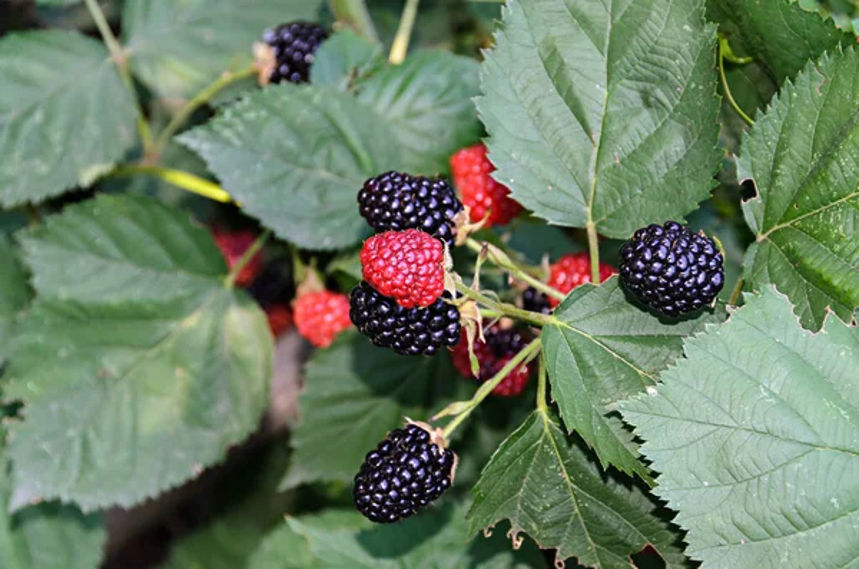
Give the depth of the leaf stalk at (x=176, y=181) relative to the camera. I need it in centimetres. Tell me briefly. -> About 37.7 cm from the camera.
The surface at (x=62, y=151) and the cluster of blackberries at (x=405, y=215): which is further from the camera? Answer in a sentence. -> The farther one is the surface at (x=62, y=151).
Could you check if the ripe black blackberry at (x=404, y=323) is closer to the camera than 10 cm? Write 1 for yes and 0 for no. -> 0
Which would the camera see as farther away: the surface at (x=831, y=214) or the surface at (x=279, y=194)? Tell me briefly. -> The surface at (x=279, y=194), by depth.
please estimate depth for the surface at (x=514, y=178)
I need it in centimetres. Answer in a sentence. -> I'd estimate 29.2 cm.
Determine the distance from the leaf stalk at (x=176, y=181) to the ripe black blackberry at (x=404, y=323). I need it in centimetres. Tell me briefly. -> Straight line: 13.8 cm.
